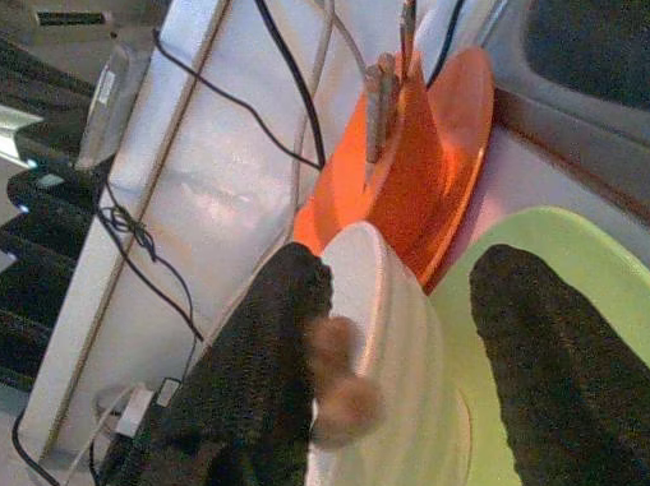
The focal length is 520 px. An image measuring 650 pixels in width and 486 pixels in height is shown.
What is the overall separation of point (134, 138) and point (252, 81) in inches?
4.80

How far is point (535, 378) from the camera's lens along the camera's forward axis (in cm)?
7.2

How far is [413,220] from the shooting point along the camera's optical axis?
0.999ft

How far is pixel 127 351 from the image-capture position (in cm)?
61.1

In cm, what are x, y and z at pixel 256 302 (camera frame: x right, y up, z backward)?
(-1.1, -0.9, -8.1)

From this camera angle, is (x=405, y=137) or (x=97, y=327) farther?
(x=97, y=327)

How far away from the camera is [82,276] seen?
556mm

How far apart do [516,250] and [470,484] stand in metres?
0.12

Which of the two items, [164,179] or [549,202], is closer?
[549,202]

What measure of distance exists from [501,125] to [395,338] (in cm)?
18.6

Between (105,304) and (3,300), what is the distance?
0.460 ft

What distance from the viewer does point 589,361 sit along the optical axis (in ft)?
0.21

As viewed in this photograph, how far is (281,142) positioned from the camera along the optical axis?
491 mm

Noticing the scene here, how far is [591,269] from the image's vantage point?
0.15m

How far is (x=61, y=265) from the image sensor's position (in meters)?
0.61

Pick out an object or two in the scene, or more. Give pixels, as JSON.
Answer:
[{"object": "bowl", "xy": [393, 427]}]

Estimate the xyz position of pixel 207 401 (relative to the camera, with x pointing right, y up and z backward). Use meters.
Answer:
(-0.015, -0.020, -0.066)

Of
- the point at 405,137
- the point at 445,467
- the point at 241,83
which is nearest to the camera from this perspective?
the point at 445,467
